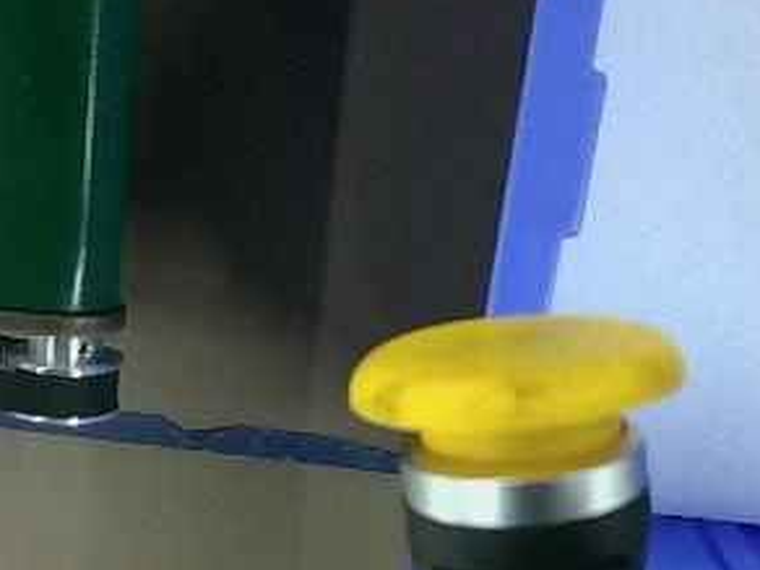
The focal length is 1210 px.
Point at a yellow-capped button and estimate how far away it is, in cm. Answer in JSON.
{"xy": [508, 396], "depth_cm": 14.0}
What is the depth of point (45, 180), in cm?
28.4
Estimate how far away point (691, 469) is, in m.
0.350
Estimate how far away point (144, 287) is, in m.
0.361
